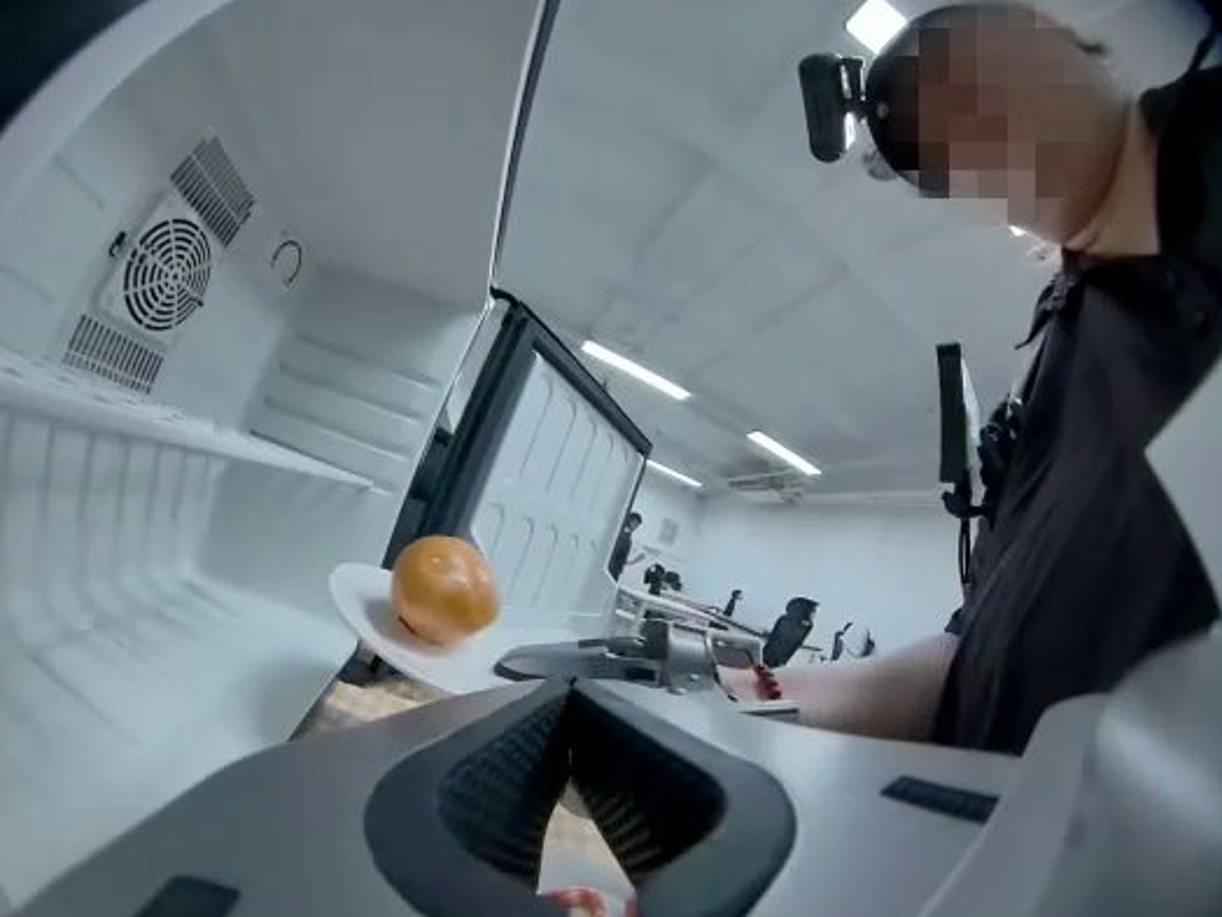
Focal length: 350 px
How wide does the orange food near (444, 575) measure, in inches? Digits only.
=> 2.6
